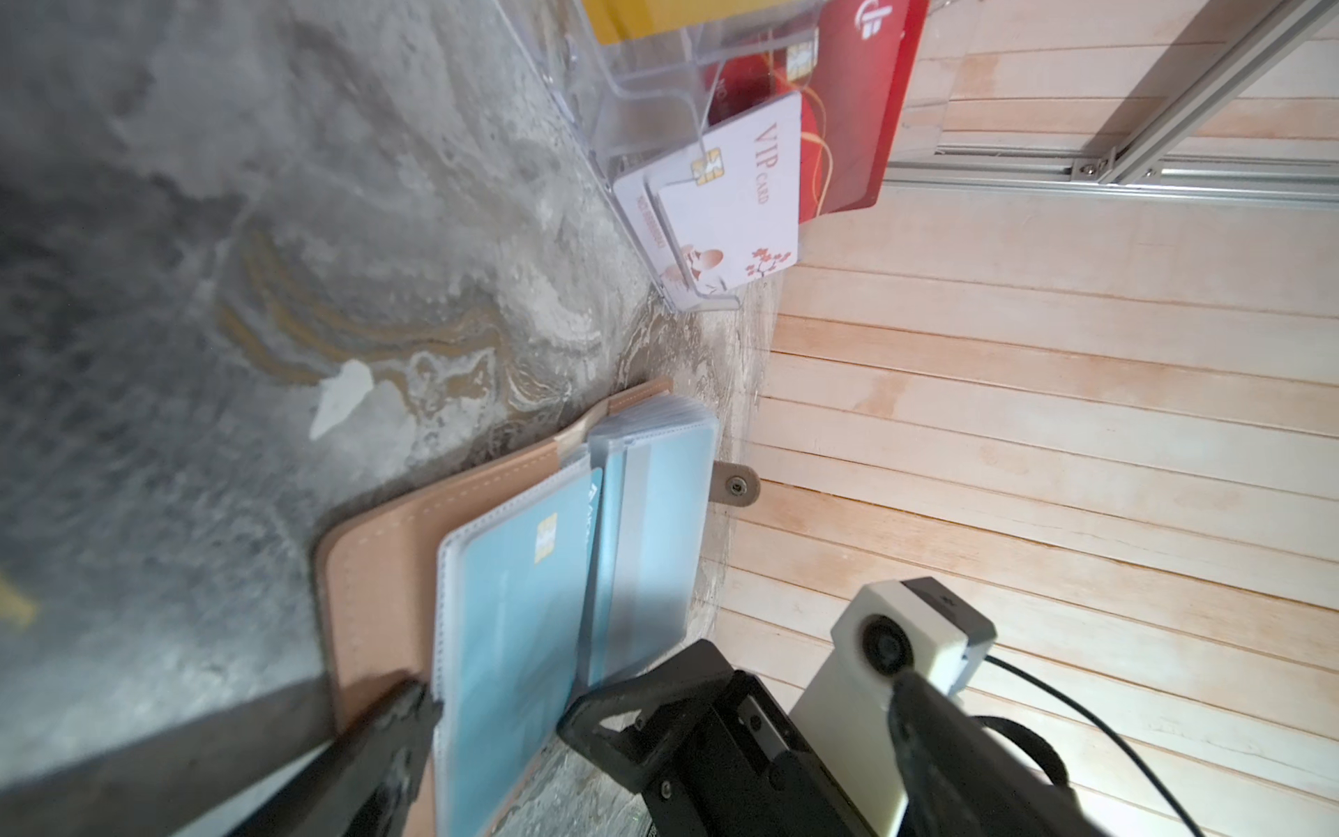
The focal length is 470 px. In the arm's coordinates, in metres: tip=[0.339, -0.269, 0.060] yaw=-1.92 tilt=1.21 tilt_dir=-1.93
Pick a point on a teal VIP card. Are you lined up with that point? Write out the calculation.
Teal VIP card: at (507, 615)
Going straight down, the gripper lands at: (481, 641)
Offset right in the image ≈ 0.009 m
Offset up in the image ≈ -0.001 m
Image right, in the arm's axes = (cos(yaw), sin(yaw)) = (cos(-1.92), sin(-1.92)) = (-0.342, -0.940)
Image up, in the arm's axes = (-sin(yaw), cos(yaw)) = (0.940, -0.342)
Move = offset right × image right + offset up × image up = 0.009 × (-0.342, -0.940) + (-0.001) × (0.940, -0.342) = (-0.004, -0.008) m
Target = tip + move = (0.339, -0.269) + (-0.004, -0.008) = (0.335, -0.277) m
Distance to move = √((-0.004)² + (-0.008)²) = 0.009 m
Lined up (within 0.02 m)? 0.009 < 0.02, so yes
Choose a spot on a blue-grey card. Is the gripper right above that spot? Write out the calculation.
Blue-grey card: at (653, 535)
Going straight down, the gripper lands at: (481, 641)
Offset right in the image ≈ 0.070 m
Offset up in the image ≈ -0.020 m (as if seen from straight overhead; perspective puts the point's pixel above the landing spot)
Image right, in the arm's axes = (cos(yaw), sin(yaw)) = (cos(-1.92), sin(-1.92)) = (-0.342, -0.940)
Image up, in the arm's axes = (-sin(yaw), cos(yaw)) = (0.940, -0.342)
Move = offset right × image right + offset up × image up = 0.070 × (-0.342, -0.940) + (-0.020) × (0.940, -0.342) = (-0.043, -0.059) m
Target = tip + move = (0.339, -0.269) + (-0.043, -0.059) = (0.296, -0.328) m
Distance to move = √((-0.043)² + (-0.059)²) = 0.073 m
Lined up (within 0.02 m)? 0.073 ≥ 0.02, so no
